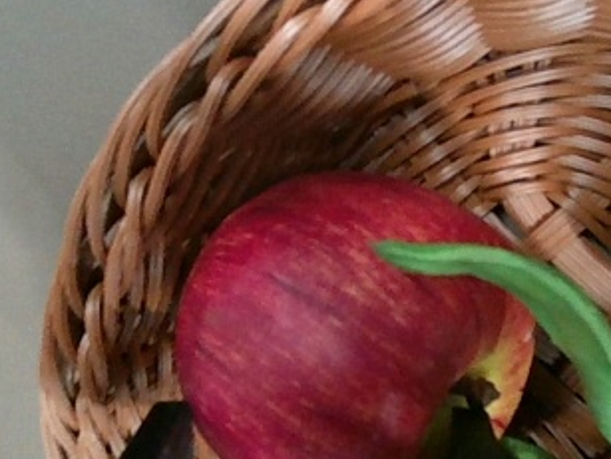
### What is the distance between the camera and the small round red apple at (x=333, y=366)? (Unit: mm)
Around 131 mm.

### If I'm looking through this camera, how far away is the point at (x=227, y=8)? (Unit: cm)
Around 13.2 cm.

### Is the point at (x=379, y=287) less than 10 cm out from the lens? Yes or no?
No.

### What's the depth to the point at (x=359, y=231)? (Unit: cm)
Around 13.6 cm.

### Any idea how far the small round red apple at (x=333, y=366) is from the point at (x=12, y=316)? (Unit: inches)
Around 5.6 in.

